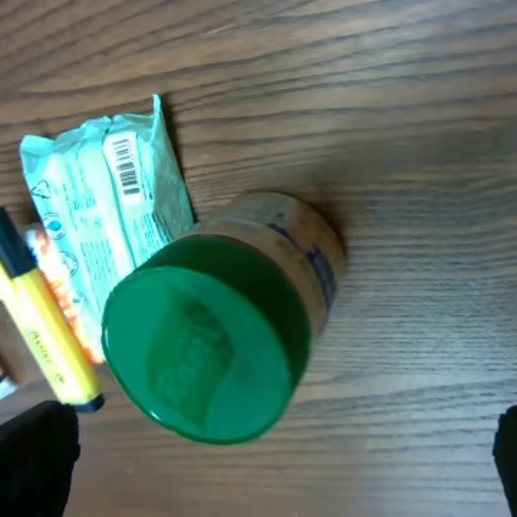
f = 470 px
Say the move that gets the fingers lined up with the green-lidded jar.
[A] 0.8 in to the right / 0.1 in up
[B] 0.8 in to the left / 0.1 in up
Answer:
B
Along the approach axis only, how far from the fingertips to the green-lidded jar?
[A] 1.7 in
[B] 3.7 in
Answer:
A
